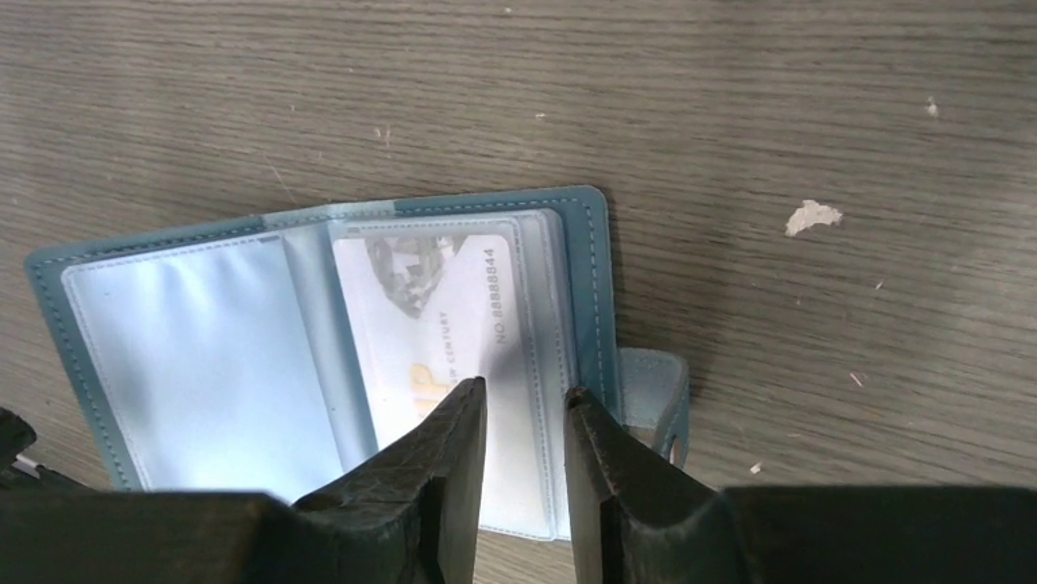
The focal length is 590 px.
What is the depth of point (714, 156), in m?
0.123
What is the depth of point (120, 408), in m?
0.162
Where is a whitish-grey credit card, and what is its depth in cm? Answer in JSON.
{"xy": [439, 326], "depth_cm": 15.1}
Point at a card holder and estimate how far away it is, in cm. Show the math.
Position in the image: (269, 334)
Opposite edges: (78, 397), (668, 355)
Span in pixels = √((668 − 78)² + (397 − 355)²) = 591 px
True span ≈ 15.9 cm
Depth = focal length × true span / span in pixels = 590 × 15.9 / 591 = 15.9 cm
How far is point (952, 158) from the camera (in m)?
0.107
